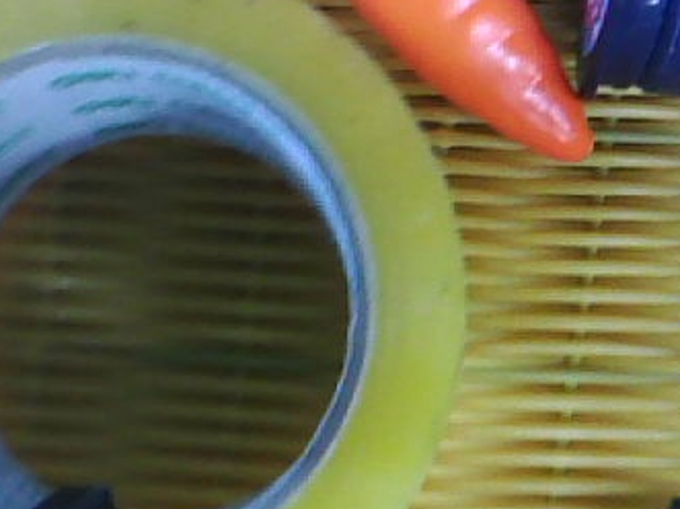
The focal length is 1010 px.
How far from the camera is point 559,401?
7.84 inches

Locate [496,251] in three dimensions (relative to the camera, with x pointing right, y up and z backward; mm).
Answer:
(32, 1, -205)

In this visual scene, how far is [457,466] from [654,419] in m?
0.041

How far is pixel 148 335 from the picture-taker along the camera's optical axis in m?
0.204

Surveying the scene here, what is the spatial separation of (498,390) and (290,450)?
1.70 inches

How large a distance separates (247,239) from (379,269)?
5.1 centimetres

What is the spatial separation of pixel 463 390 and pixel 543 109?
0.057 meters

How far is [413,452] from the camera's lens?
0.156 metres

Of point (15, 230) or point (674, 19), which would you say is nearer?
point (674, 19)

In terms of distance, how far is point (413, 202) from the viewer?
0.536ft

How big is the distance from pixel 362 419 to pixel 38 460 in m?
0.078

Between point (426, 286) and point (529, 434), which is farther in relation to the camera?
point (529, 434)

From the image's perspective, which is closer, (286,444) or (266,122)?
(266,122)

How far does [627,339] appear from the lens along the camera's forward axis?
0.662 feet

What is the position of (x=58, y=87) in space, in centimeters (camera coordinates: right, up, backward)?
(-4.7, 2.8, -17.4)

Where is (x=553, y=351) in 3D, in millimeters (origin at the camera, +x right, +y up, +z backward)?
(43, -20, -201)

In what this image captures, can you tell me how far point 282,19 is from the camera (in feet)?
0.554

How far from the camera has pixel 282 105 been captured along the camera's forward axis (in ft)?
0.548

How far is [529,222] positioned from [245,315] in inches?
2.40

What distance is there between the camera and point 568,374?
7.88 inches

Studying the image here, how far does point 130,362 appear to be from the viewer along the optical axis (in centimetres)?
20.3
